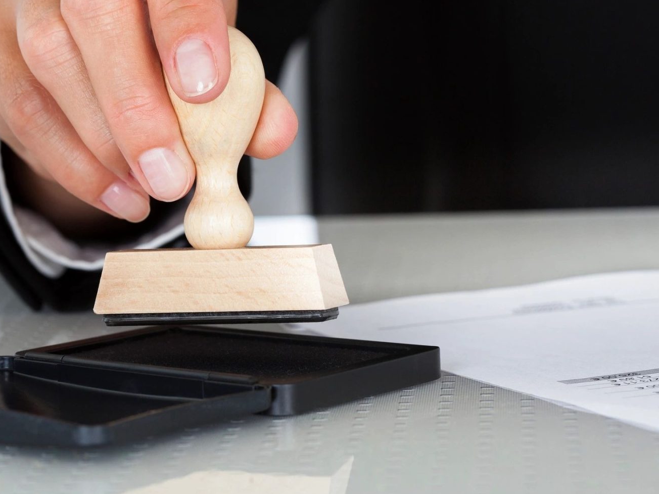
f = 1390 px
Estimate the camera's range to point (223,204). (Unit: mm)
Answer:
339 mm or so.
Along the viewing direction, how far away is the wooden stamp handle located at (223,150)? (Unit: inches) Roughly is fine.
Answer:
14 in, roughly.
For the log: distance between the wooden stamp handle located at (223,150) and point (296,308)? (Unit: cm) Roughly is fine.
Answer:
Roughly 5 cm in a straight line.
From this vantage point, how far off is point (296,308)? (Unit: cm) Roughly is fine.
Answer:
Estimated at 31 cm.
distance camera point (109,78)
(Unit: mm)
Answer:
361 mm or so.
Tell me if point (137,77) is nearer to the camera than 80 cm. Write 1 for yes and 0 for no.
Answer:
1
